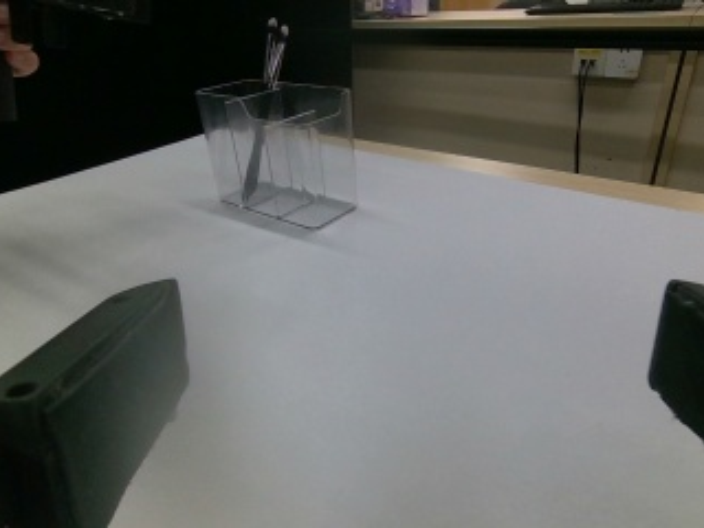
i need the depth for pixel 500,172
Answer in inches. 20.8 inches.
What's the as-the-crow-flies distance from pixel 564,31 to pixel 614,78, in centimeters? 39.6 centimeters.
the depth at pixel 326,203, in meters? 0.393 meters.
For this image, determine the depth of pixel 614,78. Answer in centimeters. 126.9 centimeters.
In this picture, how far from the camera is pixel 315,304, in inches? 11.7 inches.
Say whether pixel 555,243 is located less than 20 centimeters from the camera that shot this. Nope.
